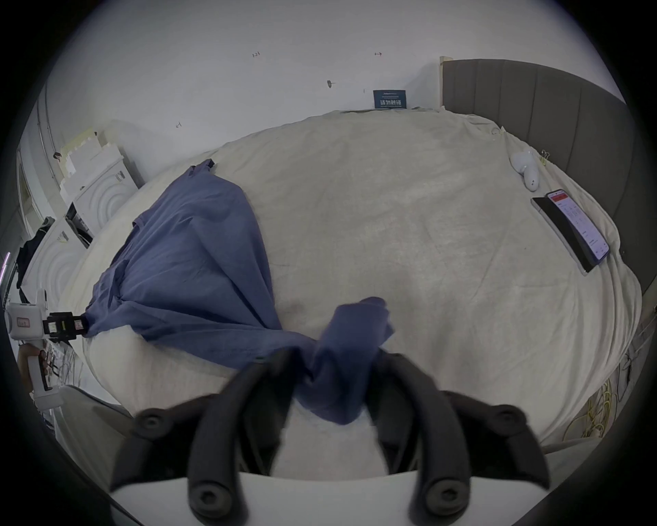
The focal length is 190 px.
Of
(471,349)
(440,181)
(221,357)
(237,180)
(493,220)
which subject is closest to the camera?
(471,349)

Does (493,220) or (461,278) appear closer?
(461,278)

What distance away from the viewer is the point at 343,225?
212 mm

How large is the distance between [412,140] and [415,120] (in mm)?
250

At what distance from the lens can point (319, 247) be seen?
0.199 metres

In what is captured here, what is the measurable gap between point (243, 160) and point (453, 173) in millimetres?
489

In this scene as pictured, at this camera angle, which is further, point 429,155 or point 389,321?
point 429,155

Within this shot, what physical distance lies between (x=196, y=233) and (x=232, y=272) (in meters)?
0.119

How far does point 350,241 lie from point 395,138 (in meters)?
0.319

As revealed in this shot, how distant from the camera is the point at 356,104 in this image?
2.651ft

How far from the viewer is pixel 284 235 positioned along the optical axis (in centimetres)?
21.9

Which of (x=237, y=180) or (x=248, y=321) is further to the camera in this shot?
(x=237, y=180)

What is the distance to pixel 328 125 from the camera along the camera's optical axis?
52.8 centimetres

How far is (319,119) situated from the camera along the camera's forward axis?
2.374 feet

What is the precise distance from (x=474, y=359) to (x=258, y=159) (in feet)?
1.733

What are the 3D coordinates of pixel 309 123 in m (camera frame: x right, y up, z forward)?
(-0.081, 0.581, 0.668)

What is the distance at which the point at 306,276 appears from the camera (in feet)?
0.595

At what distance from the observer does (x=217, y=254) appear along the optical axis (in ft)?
0.694

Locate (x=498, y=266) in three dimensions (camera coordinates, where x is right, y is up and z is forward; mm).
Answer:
(168, -3, 145)

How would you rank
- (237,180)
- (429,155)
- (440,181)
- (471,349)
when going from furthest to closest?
(237,180)
(429,155)
(440,181)
(471,349)

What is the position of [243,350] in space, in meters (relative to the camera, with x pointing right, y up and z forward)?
(-0.072, -0.073, 0.144)

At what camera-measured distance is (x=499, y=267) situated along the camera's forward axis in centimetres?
14.4

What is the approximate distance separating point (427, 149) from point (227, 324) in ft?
1.382
